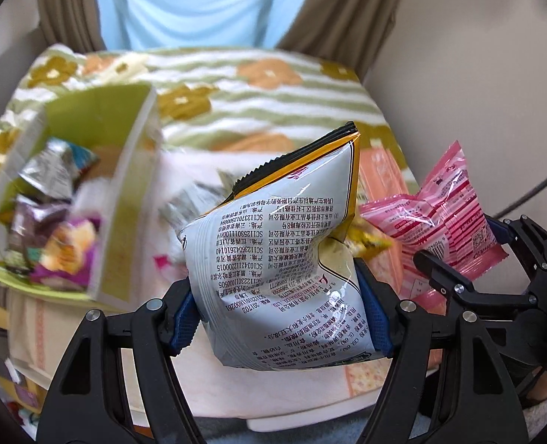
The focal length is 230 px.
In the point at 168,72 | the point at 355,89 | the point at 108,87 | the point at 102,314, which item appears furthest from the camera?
the point at 355,89

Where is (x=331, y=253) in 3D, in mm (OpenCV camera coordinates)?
(26, 14, 100)

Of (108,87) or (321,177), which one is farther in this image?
(108,87)

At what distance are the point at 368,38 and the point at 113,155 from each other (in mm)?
1420

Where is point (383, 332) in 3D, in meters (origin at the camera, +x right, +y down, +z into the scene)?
(0.040, 0.042, 0.070)

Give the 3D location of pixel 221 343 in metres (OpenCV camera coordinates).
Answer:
(-0.023, 0.053, 0.088)

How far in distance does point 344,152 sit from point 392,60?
1.313m

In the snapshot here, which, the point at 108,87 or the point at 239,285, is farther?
the point at 108,87

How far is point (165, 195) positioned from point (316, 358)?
1.086 feet

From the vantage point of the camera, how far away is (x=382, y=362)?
0.864ft

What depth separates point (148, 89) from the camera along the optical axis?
276 millimetres

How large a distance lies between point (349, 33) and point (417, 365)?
5.015 ft

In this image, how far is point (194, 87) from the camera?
76.5cm

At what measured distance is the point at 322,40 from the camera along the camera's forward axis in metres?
1.023

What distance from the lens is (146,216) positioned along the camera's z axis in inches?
12.30

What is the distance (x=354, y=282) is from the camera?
3.66 inches

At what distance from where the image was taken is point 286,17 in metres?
0.909

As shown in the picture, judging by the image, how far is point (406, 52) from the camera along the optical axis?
0.772 meters

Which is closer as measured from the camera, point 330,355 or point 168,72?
point 330,355

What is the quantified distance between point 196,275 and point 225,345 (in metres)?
0.033

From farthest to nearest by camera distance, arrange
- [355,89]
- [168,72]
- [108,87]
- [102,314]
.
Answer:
[355,89]
[168,72]
[108,87]
[102,314]

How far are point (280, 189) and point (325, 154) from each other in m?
0.024

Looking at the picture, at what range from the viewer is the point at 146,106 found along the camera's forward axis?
0.251 metres
